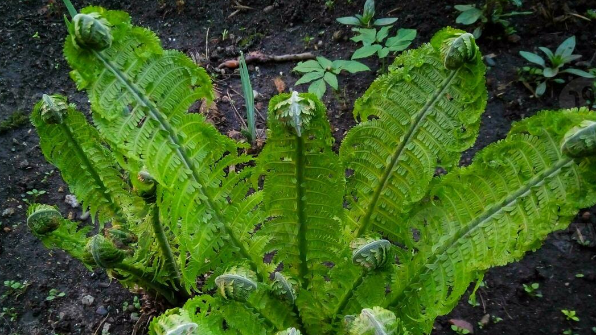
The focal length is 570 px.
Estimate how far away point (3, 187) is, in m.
0.791
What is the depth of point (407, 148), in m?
0.514
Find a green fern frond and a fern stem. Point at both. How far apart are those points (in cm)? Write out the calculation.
Green fern frond: at (171, 143), depth ≈ 48.4 cm
Fern stem: at (182, 156), depth ≈ 49.3 cm
Difference across the image ≈ 1.2 cm
Depth difference = 49.3 − 48.4 = 0.9 cm
Straight-line distance = √(difference across the image² + depth difference²) = √(1.2² + 0.9²) = 1.5 cm
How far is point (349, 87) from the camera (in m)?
0.847
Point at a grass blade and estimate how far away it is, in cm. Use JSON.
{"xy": [247, 99], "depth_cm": 69.5}
